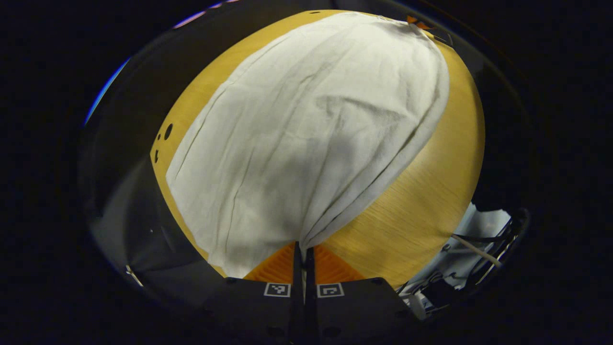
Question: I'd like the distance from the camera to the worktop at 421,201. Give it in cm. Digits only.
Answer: 12.6

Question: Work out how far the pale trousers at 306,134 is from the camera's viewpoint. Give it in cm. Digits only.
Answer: 16.6

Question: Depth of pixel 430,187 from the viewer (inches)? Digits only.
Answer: 4.9

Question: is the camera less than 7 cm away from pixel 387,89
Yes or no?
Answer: No

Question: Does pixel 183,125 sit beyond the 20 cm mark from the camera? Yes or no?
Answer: Yes

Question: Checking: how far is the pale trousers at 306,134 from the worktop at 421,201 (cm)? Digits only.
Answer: 15.3

